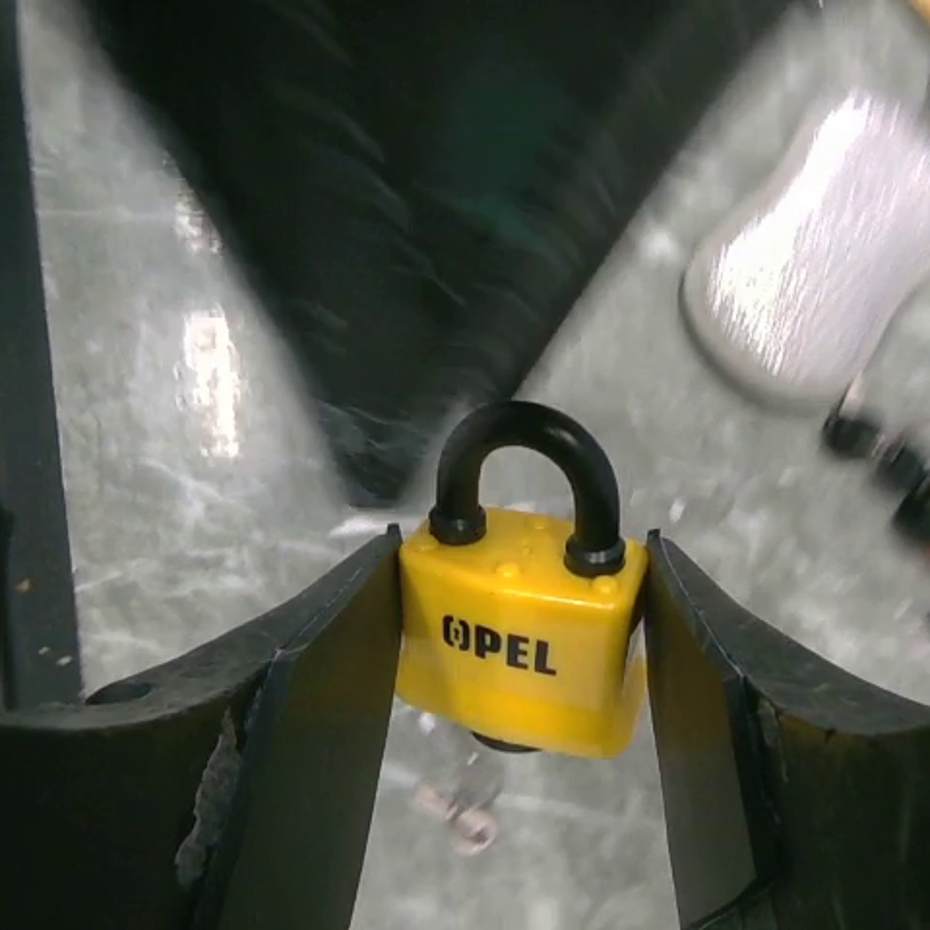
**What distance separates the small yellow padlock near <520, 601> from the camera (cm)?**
That's 13 centimetres.

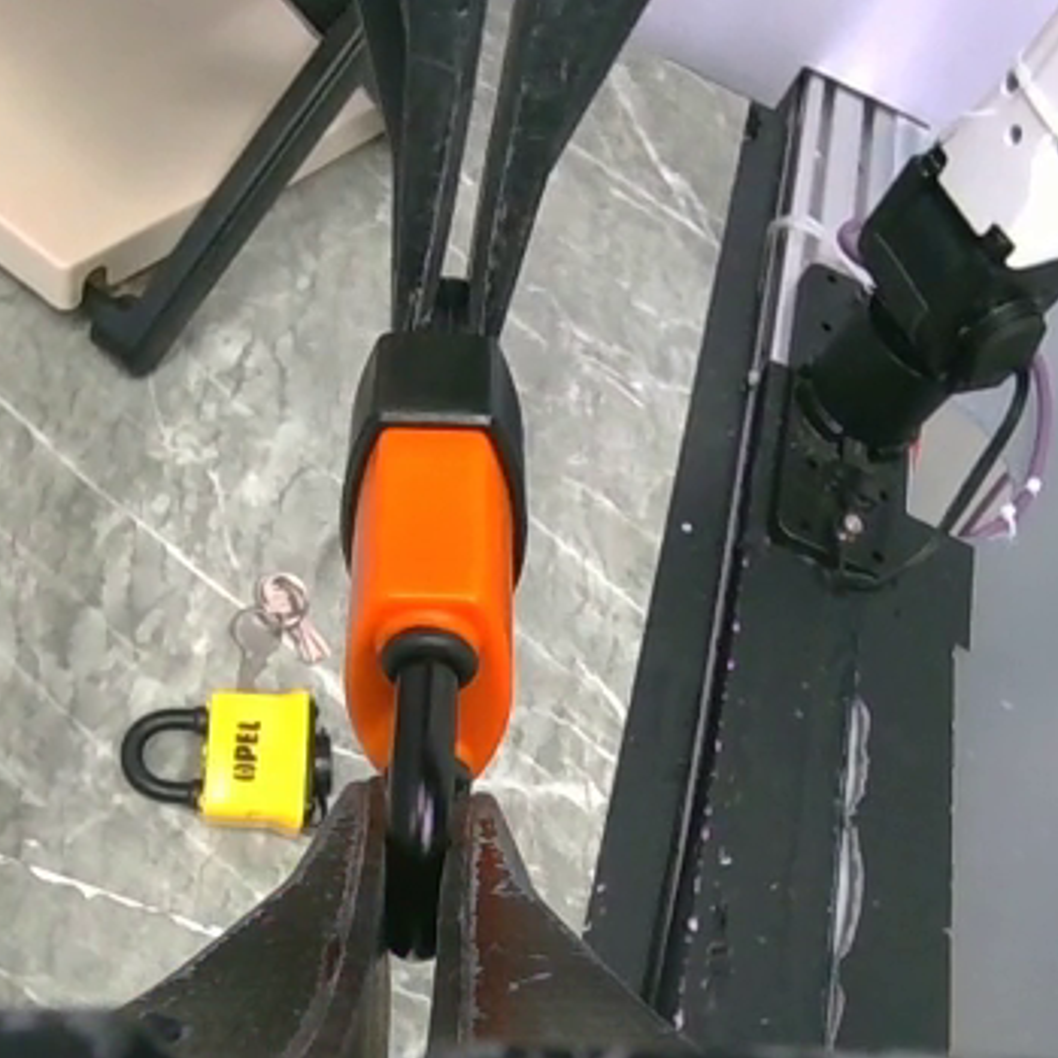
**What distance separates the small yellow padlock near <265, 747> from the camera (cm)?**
That's 40 centimetres.

